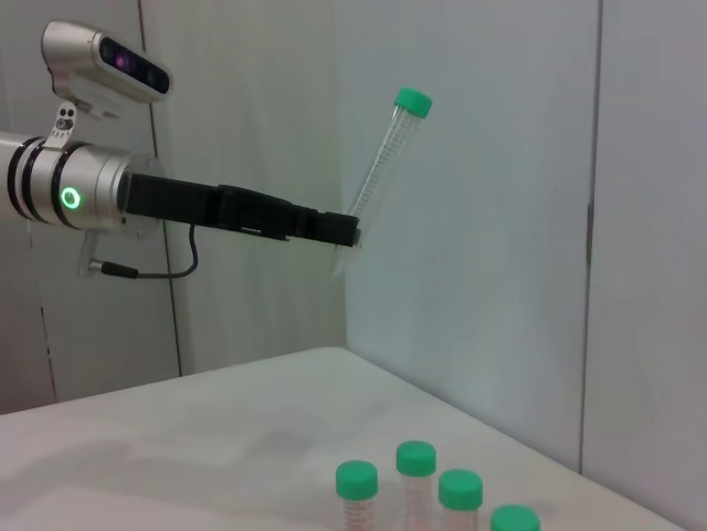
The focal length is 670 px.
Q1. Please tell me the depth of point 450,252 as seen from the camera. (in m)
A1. It's 0.700 m away.

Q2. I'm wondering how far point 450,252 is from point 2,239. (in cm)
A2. Straight line: 173.9 cm.

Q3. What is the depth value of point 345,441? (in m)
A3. It's about 0.649 m away.

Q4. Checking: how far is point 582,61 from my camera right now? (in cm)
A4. 52.5 cm from the camera.

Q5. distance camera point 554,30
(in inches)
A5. 21.5 in or so.

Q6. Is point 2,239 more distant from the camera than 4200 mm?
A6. No.

